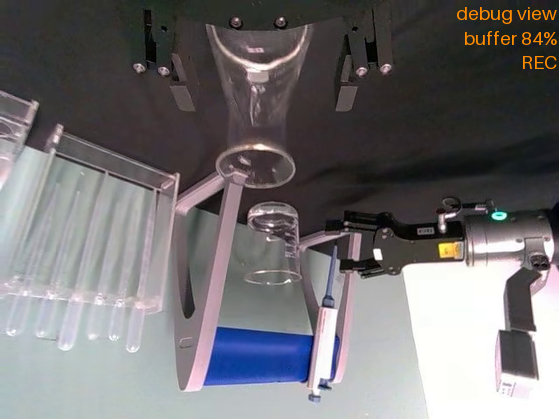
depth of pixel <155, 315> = 47.6 centimetres
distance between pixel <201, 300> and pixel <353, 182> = 27.0 centimetres
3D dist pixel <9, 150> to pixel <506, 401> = 112.2 centimetres
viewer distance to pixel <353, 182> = 51.0 centimetres
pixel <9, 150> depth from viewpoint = 38.5 centimetres
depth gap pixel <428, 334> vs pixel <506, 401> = 16.5 centimetres
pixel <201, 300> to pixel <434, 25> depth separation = 13.3 centimetres
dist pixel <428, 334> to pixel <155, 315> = 84.1 centimetres
